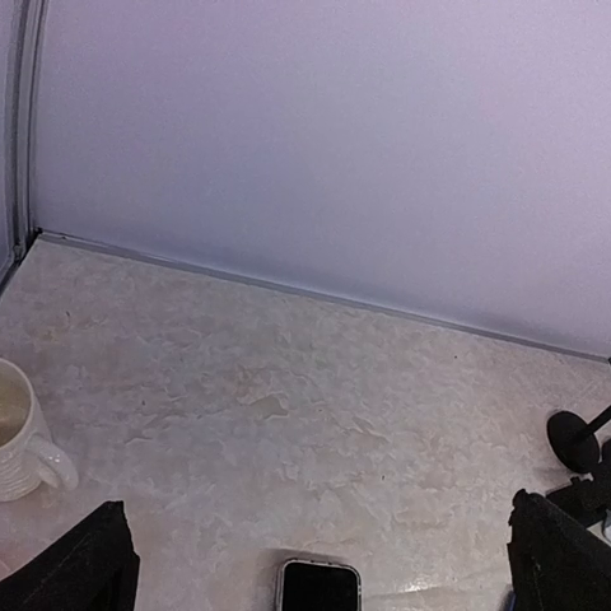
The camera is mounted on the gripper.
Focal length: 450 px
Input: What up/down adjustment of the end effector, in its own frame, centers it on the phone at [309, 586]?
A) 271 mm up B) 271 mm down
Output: B
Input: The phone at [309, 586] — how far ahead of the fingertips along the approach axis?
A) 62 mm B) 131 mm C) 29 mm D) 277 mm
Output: B
